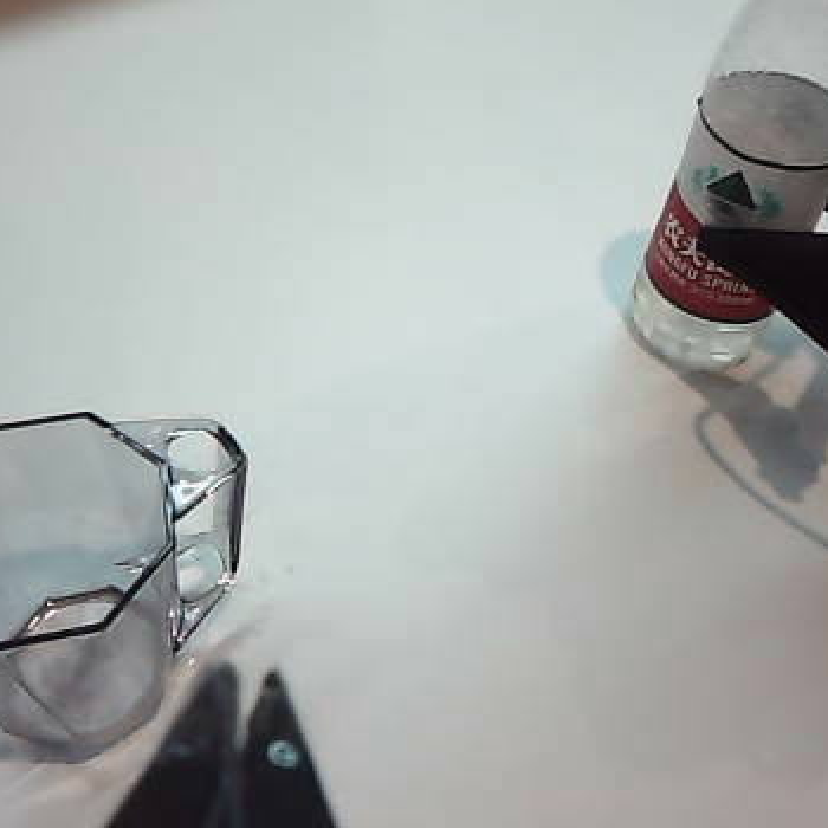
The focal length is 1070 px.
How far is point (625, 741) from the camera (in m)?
0.391
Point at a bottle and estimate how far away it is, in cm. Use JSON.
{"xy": [800, 65], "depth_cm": 39.6}
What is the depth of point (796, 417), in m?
0.497
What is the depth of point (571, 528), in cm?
44.9
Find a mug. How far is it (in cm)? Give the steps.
Pixel: (76, 538)
Endpoints: (58, 744), (83, 412)
Apparent span = sqrt((83 - 58)^2 + (744 - 412)^2) = 333 px
Actual span: about 11.6 cm
Distance = focal length * actual span / apparent span = 1070 * 11.6 / 333 = 37.3 cm
